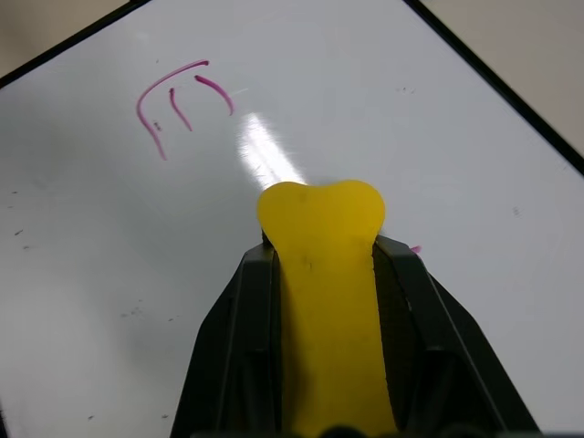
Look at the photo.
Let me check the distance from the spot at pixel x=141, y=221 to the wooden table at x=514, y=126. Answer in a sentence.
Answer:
This image doesn't seem to have a wooden table in it.
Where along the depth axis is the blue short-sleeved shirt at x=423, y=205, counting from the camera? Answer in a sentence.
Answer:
There isn't a blue short-sleeved shirt in this view.
